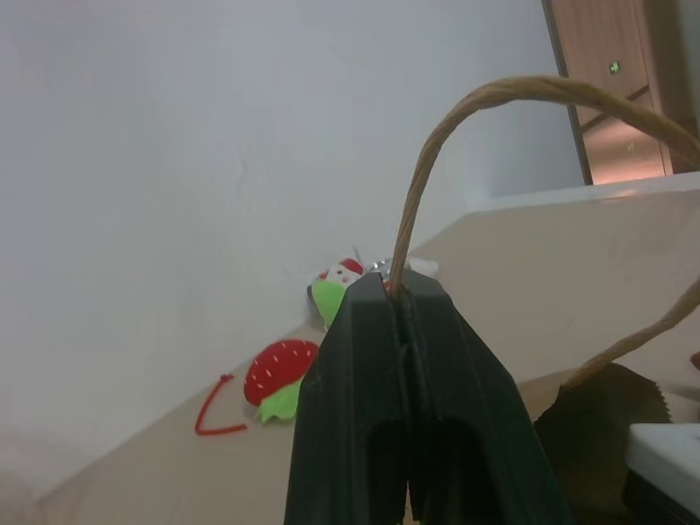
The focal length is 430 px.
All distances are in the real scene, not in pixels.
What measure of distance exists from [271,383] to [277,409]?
3.0cm

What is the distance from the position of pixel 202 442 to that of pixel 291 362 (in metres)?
0.125

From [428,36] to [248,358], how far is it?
2.213 feet

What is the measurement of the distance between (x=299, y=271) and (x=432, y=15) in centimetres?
57.4

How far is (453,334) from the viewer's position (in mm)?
68

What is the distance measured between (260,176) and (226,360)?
10.37 inches

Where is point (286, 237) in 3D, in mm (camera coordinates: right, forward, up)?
(-96, 647, 40)

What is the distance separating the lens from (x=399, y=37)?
798mm

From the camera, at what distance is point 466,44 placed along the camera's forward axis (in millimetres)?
878

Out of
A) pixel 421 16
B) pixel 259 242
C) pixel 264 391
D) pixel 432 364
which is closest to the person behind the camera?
pixel 432 364

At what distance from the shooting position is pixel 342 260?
699 millimetres

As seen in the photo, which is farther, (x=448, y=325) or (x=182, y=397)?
(x=182, y=397)

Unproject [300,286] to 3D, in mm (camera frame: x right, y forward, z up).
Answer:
(-76, 655, -31)

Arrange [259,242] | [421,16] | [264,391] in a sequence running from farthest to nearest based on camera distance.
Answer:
[421,16], [259,242], [264,391]

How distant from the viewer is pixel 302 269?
65.9cm

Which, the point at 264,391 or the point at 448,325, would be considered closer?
the point at 448,325

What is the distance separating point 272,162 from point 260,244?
4.91 inches

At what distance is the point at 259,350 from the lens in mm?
612

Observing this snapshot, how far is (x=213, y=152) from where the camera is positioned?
0.593m

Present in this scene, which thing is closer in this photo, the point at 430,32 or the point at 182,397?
the point at 182,397

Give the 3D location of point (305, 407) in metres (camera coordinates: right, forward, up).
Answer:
(-0.007, 0.066, -0.022)

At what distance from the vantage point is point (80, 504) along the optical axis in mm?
432

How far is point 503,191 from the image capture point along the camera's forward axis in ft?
3.078
